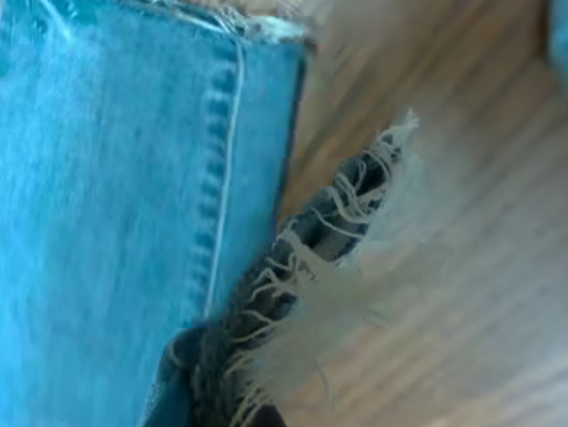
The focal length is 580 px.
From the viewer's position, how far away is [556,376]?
230mm

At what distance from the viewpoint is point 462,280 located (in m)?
0.22

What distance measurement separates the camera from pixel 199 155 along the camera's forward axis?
22.6 centimetres

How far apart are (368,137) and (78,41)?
0.12 metres

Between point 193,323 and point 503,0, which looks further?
point 193,323

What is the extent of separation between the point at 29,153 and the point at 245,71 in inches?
4.27

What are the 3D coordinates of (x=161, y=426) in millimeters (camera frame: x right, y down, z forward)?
(-15, 27, 71)

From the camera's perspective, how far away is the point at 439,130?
0.20 m

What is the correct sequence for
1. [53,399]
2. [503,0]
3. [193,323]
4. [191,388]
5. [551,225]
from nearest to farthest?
[191,388] < [503,0] < [551,225] < [193,323] < [53,399]

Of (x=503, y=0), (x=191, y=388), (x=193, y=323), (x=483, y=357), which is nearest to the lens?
(x=191, y=388)

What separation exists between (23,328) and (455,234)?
215 millimetres

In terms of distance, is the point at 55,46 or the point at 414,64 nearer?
the point at 414,64

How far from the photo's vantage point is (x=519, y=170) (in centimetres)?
20.3

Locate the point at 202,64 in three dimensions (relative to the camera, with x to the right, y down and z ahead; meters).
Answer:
(-0.030, -0.055, 0.209)

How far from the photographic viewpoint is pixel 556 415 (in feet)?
0.78

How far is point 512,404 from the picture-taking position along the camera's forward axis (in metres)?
0.24

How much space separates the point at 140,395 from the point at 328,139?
164mm

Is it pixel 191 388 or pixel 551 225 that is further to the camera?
pixel 551 225

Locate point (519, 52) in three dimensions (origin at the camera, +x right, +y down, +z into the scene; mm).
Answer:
(74, -51, 189)

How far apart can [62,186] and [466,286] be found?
172 mm

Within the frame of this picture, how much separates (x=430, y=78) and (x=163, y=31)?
0.10 meters

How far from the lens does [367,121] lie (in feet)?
0.68

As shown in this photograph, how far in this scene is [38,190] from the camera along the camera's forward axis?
251 millimetres
